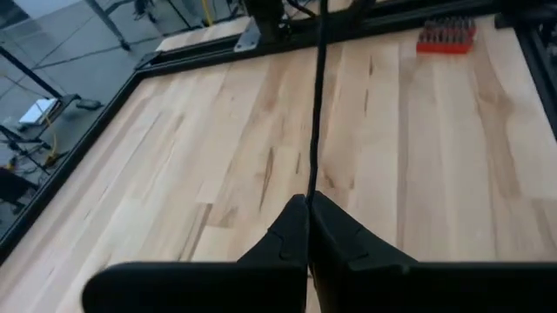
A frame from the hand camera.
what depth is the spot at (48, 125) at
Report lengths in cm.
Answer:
236.5 cm.
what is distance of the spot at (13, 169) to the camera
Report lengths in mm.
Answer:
2320 mm.
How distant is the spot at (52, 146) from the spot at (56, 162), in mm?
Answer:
280 mm.
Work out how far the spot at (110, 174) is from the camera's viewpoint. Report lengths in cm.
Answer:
48.9 cm.
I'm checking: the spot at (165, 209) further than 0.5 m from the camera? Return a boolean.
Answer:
False
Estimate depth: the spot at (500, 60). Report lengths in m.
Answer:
0.349 m.
